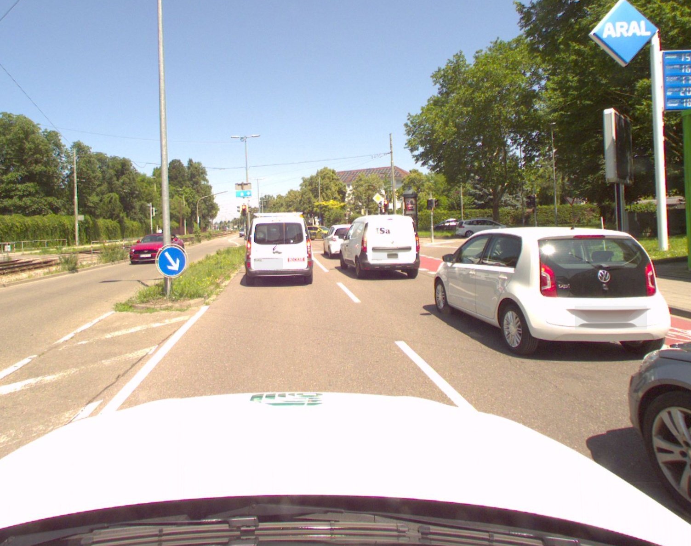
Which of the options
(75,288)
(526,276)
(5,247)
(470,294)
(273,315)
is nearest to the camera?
(526,276)

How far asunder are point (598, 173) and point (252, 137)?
22.9 meters

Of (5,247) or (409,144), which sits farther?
(409,144)

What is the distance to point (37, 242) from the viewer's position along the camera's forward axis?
37.1m

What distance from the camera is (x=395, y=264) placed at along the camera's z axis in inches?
491

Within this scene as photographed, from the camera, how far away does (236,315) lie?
24.6 feet

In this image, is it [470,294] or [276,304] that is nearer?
[470,294]

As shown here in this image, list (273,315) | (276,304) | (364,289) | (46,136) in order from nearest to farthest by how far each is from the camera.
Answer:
(273,315) < (276,304) < (364,289) < (46,136)

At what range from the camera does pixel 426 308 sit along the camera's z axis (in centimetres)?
836

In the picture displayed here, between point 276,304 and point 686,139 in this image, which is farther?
point 686,139

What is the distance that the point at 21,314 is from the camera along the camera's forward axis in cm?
775

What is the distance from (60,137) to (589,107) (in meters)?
48.2

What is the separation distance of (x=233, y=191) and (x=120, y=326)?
2630 cm

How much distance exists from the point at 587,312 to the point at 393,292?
5130mm

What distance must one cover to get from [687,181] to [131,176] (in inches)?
2871

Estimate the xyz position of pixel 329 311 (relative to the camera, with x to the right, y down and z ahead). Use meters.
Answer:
(-0.34, 0.65, 7.90)

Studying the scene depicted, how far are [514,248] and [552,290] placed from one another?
2.17 feet

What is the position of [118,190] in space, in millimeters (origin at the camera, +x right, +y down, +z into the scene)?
(-35831, -12626, 64678)

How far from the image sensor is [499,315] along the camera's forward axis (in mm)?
6084

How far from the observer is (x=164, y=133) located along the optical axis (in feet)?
28.2

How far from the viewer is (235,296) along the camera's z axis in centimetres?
955

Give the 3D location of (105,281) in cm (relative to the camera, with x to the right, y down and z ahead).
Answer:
(-758, 28, 1313)

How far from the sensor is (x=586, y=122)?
1023 inches
